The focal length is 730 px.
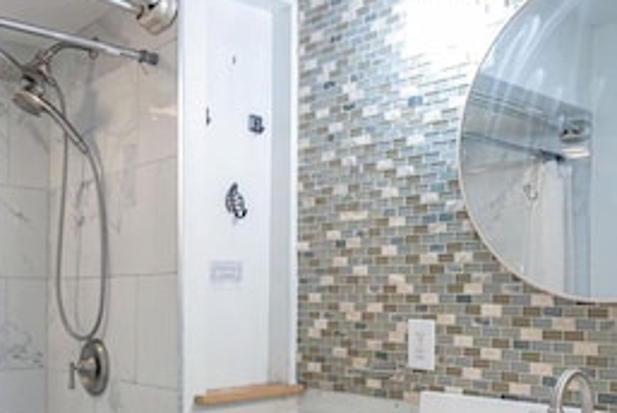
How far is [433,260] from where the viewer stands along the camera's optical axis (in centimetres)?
178

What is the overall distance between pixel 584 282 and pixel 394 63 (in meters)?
0.75

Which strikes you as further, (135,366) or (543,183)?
(135,366)

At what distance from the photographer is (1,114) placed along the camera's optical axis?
2.37m

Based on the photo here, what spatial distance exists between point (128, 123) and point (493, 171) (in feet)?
3.35

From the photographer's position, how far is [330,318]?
2.00m

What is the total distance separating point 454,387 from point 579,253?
1.40 ft

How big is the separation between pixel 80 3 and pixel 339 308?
1.16m

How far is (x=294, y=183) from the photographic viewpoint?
2128mm

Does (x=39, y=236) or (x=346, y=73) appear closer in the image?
(x=346, y=73)

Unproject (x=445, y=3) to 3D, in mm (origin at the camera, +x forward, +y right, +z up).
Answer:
(1810, 319, 471)

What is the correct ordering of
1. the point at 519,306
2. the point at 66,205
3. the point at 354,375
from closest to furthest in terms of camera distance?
the point at 519,306 → the point at 354,375 → the point at 66,205

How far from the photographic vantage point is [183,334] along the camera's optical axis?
1.83m

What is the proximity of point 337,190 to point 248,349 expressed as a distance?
51 cm

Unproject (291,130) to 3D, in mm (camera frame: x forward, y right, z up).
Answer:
(2153, -53, 211)

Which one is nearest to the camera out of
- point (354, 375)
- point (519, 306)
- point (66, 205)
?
point (519, 306)

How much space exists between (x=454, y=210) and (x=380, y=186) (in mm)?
242

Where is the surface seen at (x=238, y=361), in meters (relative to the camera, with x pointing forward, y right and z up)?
(1.98, -0.20, -0.43)

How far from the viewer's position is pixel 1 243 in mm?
2323

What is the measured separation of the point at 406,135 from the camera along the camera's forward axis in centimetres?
187

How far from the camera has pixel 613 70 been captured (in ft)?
5.02

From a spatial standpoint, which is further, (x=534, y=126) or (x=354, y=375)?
(x=354, y=375)

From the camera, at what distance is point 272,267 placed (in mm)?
2111
